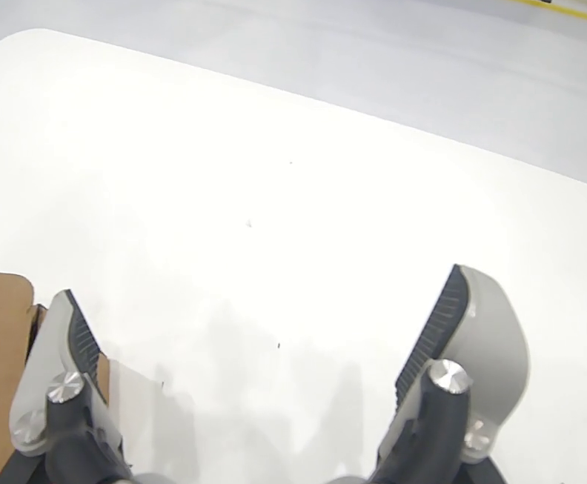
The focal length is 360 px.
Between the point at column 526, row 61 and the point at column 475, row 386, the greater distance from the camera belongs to the point at column 526, row 61.
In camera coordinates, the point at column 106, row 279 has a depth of 25.1 cm.
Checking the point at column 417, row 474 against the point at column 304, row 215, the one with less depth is the point at column 417, row 474.
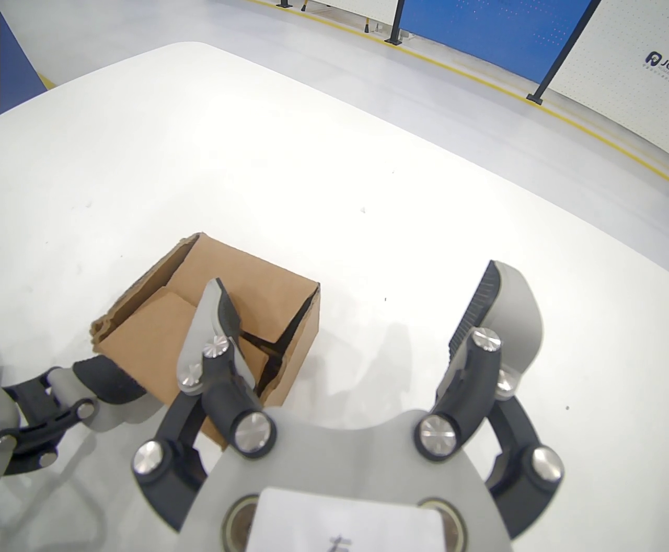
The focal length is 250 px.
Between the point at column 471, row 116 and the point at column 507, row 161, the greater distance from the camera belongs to the point at column 471, row 116.
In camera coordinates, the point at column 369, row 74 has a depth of 200.7 cm.
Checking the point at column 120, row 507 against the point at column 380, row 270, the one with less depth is the point at column 120, row 507.
